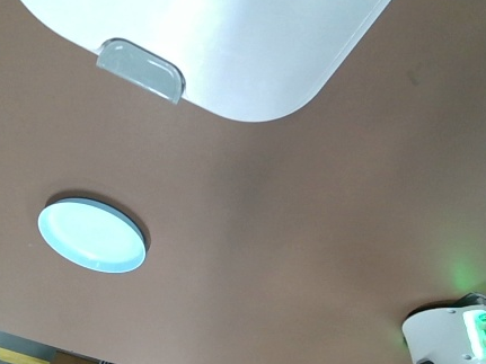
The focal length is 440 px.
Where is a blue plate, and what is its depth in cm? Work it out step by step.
Location: (93, 236)
Edge pixels: (43, 209), (143, 259)
Size in pixels = √((143 - 43)² + (259 - 209)²) = 112 px
Real size ≈ 18.7 cm
Distance from the camera = focal length · real size / size in pixels = 440 · 18.7 / 112 = 73.5 cm
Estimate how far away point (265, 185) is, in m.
0.607
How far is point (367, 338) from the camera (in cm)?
88.9
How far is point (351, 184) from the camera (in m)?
0.579
